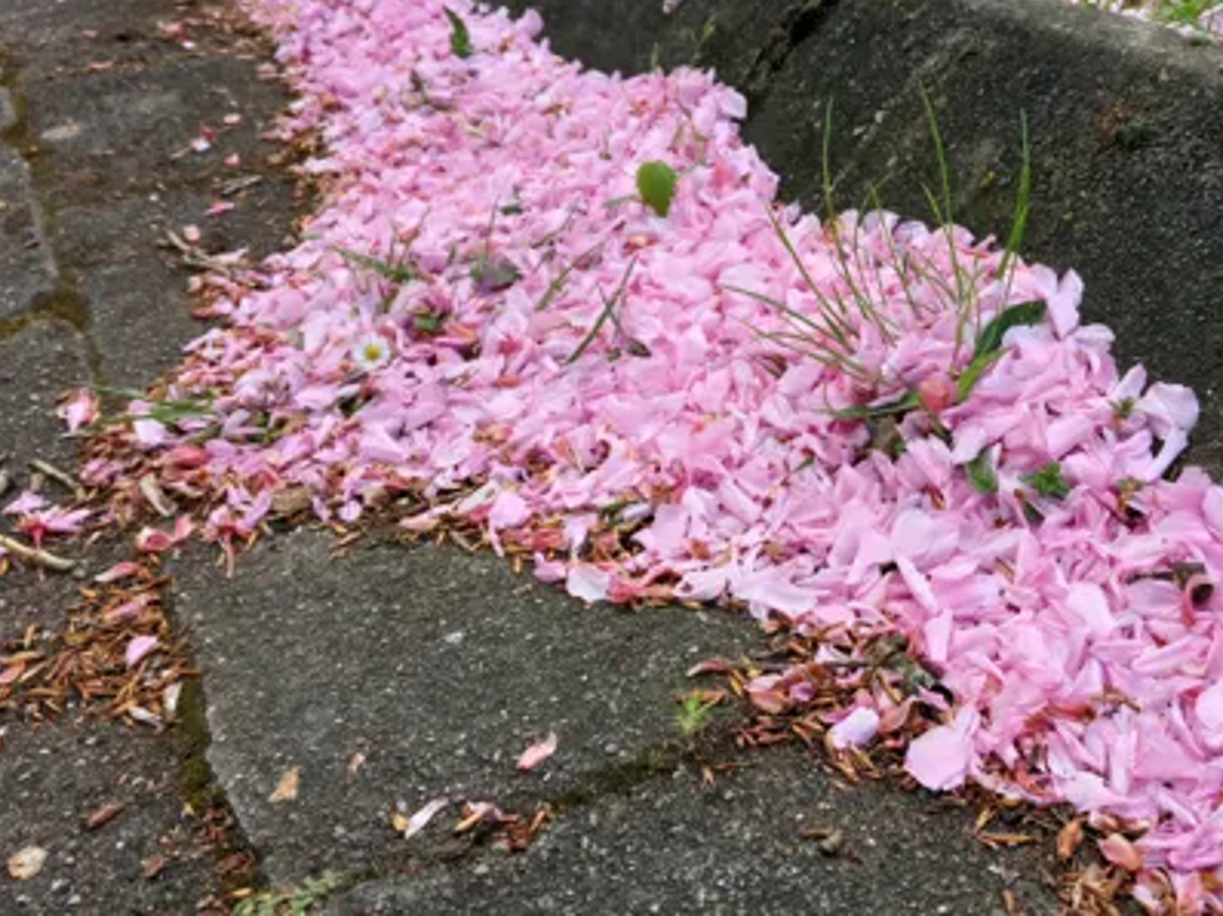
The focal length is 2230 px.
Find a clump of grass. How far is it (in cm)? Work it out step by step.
Location: (901, 290)
Edges: (791, 355), (1027, 216)
Size in the image = sqrt((1027 - 791)^2 + (355 - 216)^2) = 274 px
Actual size: about 11.0 cm
Distance from the camera = focal length * actual size / size in the image = 2230 * 11.0 / 274 = 89.5 cm
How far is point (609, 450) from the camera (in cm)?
89.0
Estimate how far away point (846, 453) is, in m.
0.852
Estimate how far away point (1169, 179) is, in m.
0.847
